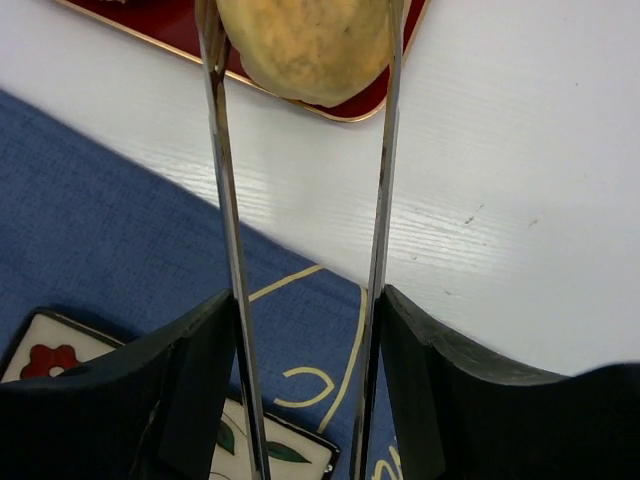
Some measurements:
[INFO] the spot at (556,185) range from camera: 27 cm
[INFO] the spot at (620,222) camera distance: 27 cm
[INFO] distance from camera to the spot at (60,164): 24 cm
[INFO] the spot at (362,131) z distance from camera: 25 cm
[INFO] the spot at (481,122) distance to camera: 26 cm
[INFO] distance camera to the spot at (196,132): 25 cm
